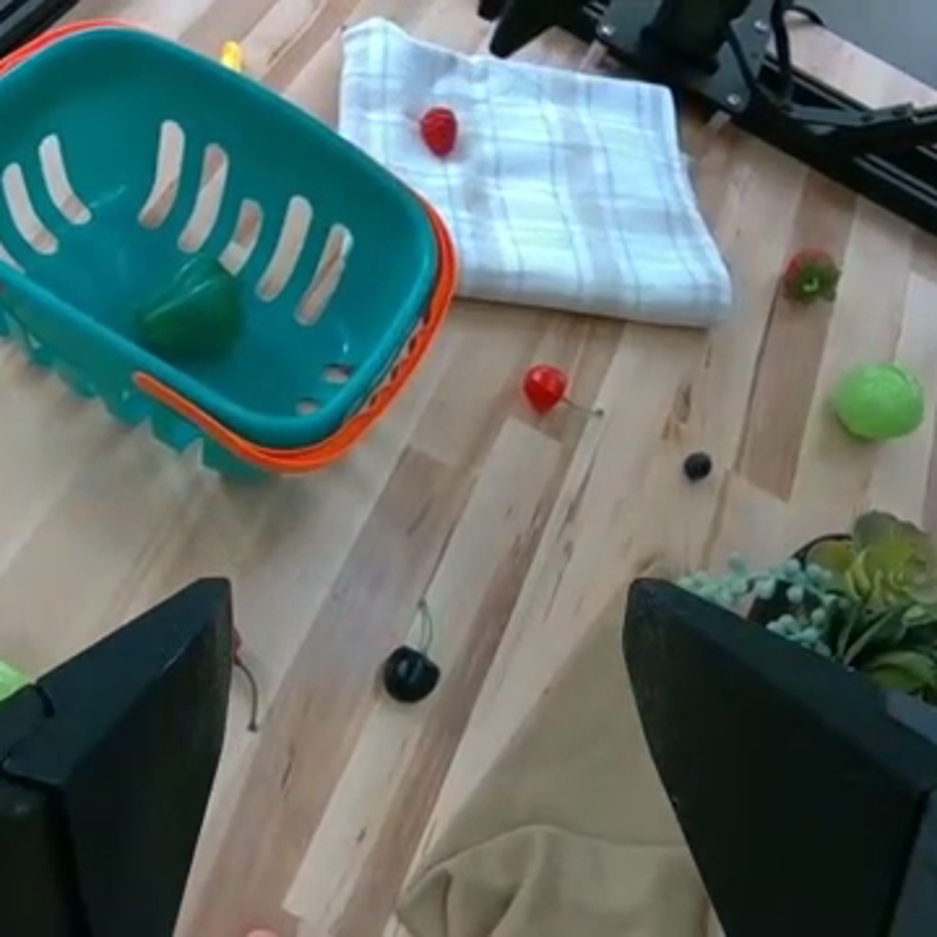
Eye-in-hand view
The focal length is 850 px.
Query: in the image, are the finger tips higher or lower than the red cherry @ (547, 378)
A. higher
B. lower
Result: B
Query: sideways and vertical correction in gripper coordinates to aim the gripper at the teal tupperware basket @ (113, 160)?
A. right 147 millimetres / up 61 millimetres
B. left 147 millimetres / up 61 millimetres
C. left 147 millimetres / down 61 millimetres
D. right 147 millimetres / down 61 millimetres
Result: B
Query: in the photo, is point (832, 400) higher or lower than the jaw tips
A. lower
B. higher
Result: B
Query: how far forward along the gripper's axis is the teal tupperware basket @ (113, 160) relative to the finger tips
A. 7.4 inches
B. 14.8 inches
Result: B
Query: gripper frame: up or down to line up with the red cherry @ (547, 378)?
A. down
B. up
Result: A
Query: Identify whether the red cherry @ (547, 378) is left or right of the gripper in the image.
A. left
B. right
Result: B
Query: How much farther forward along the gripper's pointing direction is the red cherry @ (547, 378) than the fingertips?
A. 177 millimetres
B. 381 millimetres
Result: B
